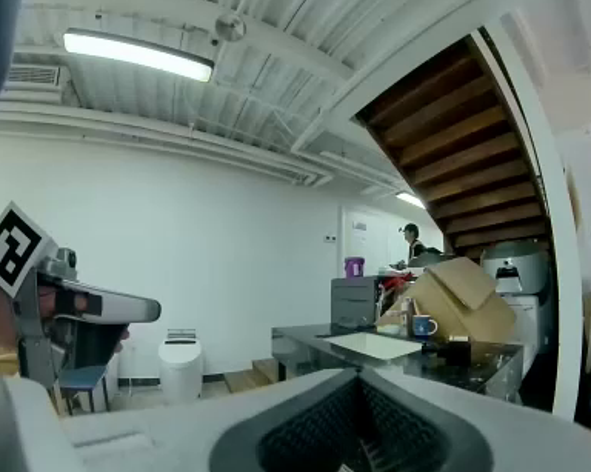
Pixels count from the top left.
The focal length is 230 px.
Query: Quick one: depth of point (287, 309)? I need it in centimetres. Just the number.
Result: 284.2
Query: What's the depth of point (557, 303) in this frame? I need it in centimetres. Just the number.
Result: 96.1
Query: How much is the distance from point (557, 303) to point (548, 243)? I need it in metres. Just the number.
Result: 1.041
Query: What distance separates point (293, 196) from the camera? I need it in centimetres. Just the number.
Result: 319.7
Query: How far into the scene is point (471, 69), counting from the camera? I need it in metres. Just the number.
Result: 1.238
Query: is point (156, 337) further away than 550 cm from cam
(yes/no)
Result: no
